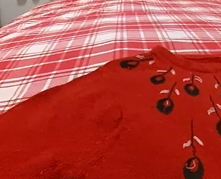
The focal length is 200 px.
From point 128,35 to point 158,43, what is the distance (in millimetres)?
74

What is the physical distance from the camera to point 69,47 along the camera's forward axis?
0.416 metres

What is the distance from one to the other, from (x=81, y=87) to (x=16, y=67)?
19.1 cm

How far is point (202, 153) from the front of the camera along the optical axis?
162 mm

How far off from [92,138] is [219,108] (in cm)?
15.2

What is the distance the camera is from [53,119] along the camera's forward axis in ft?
0.741

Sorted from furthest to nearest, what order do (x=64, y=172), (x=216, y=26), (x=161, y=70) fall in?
(x=216, y=26) → (x=161, y=70) → (x=64, y=172)

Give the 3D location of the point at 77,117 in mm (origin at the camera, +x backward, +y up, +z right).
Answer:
(-221, -32, -38)

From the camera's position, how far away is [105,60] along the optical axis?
13.34 inches

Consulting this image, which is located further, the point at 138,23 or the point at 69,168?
the point at 138,23

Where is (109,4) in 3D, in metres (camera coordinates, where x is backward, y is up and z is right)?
(-0.778, 0.360, -0.010)

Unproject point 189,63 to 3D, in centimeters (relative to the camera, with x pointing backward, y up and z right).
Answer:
(-29.9, 4.6, 12.4)

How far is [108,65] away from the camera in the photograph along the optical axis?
303 millimetres

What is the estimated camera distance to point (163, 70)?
0.960ft

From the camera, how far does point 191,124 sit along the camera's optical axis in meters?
0.194

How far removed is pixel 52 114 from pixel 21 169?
8.0 centimetres

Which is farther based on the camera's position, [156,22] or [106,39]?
[156,22]

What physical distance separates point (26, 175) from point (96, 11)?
2.108ft

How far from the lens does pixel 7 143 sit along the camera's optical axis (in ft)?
0.666

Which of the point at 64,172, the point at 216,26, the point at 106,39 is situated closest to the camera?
the point at 64,172

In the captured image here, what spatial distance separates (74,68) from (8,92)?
0.386 feet

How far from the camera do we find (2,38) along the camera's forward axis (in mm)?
577

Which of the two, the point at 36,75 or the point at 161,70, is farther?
the point at 36,75
